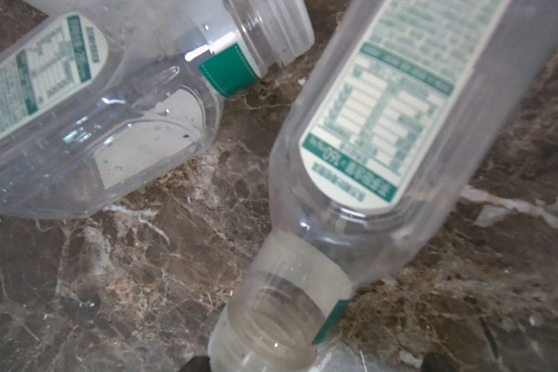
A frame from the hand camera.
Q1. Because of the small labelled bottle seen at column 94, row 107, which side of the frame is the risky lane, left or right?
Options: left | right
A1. left

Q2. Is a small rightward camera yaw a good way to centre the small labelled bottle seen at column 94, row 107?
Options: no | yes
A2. no

